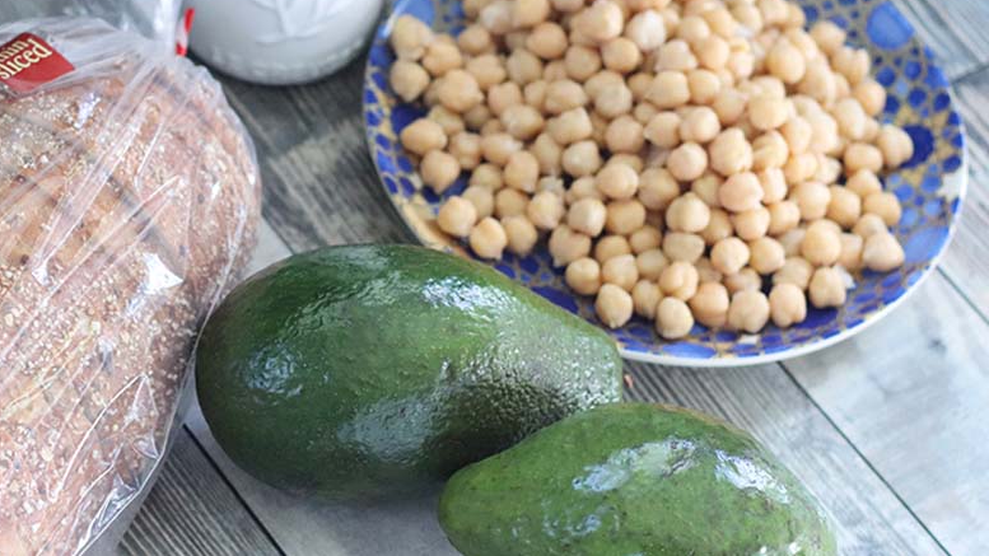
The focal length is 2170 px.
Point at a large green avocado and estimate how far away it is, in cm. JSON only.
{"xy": [388, 369], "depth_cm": 61.8}
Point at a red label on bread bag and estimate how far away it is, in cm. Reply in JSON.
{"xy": [22, 64], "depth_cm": 63.8}
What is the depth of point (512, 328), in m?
0.63
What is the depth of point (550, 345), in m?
0.64
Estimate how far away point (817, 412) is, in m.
0.74
